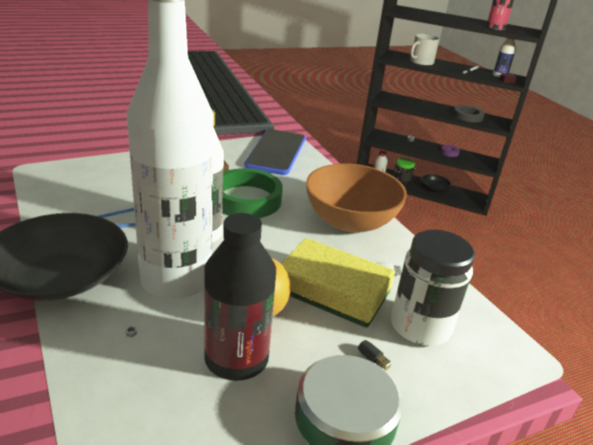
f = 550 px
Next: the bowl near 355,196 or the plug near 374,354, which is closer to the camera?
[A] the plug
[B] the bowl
A
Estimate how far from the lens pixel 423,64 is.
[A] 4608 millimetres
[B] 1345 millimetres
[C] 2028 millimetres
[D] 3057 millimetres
C
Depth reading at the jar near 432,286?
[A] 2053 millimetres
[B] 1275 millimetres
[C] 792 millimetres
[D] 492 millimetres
D
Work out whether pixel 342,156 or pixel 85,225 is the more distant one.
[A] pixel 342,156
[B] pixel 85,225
A
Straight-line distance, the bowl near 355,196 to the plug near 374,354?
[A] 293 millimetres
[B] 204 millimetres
A
